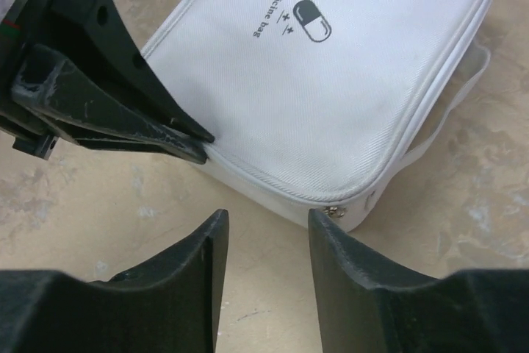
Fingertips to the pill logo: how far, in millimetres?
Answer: 159 mm
